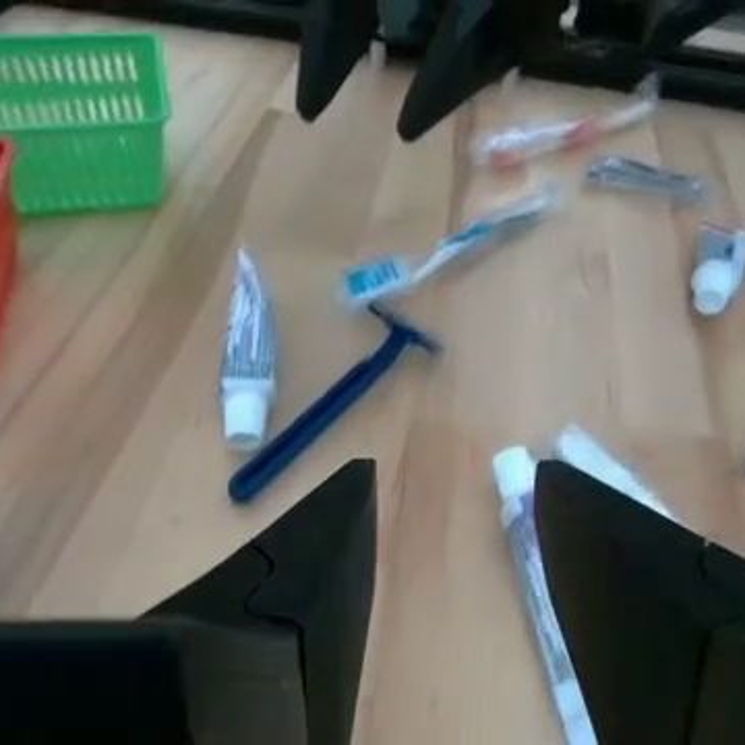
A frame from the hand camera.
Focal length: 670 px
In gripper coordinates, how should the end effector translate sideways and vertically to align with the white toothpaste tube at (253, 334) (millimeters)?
Go 72 millimeters to the left and 24 millimeters down.
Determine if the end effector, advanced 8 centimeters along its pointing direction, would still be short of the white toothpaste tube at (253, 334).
Yes.
